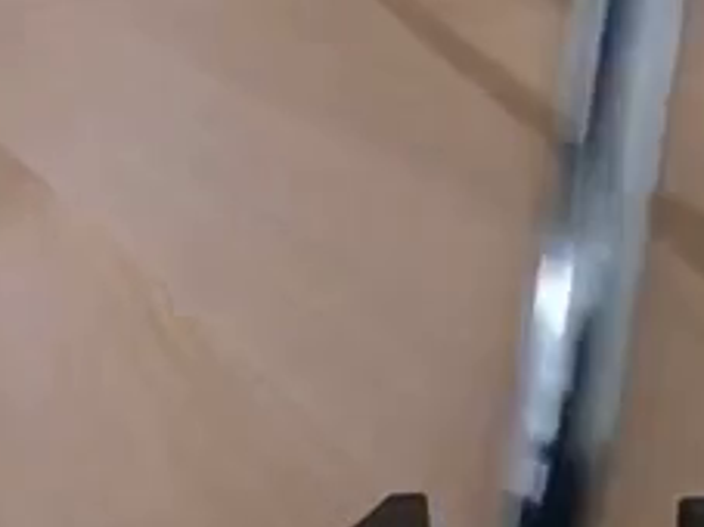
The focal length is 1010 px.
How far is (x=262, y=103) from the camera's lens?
0.135m

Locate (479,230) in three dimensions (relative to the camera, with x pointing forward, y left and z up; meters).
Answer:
(0.126, -0.016, 0.004)

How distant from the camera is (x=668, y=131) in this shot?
12.2cm

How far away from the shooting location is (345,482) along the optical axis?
0.414 feet

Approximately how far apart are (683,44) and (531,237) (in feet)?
0.099

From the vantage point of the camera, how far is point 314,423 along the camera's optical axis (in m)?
0.128

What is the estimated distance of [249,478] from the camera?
5.10 inches

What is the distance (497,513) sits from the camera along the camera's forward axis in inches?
4.76

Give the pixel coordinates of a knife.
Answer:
[593,261]

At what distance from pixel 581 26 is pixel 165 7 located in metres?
0.055

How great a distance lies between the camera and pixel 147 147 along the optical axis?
0.139 m

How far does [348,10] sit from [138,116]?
0.102 feet

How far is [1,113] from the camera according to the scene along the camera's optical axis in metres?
0.144

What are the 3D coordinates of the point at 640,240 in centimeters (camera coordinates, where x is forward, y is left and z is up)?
(12.1, -3.5, 0.3)
